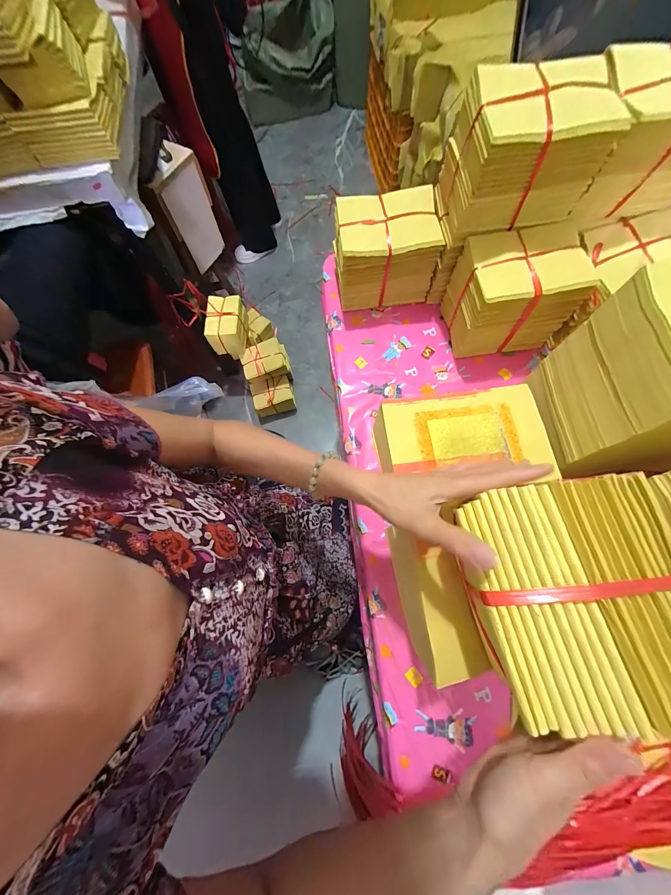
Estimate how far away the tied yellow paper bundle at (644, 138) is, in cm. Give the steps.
Endpoints: (621, 44), (621, 217)
Real size ≈ 22.9 cm
Size in pixels = 217 − 44 = 173 px
Focal length ≈ 300 px
Distance = focal length × real size / size in pixels = 300 × 22.9 / 173 = 39.7 cm
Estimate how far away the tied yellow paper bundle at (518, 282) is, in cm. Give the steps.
Endpoints: (445, 288), (595, 288)
Real size ≈ 24.6 cm
Size in pixels = 595 − 445 = 150 px
Distance = focal length × real size / size in pixels = 300 × 24.6 / 150 = 49.2 cm
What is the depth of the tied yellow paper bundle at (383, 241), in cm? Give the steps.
Endpoints: (389, 192), (389, 307)
Real size ≈ 20.7 cm
Size in pixels = 307 − 192 = 115 px
Distance = focal length × real size / size in pixels = 300 × 20.7 / 115 = 54.0 cm
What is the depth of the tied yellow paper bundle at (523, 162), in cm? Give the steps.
Endpoints: (455, 127), (630, 127)
Real size ≈ 23.5 cm
Size in pixels = 630 − 455 = 175 px
Distance = focal length × real size / size in pixels = 300 × 23.5 / 175 = 40.3 cm
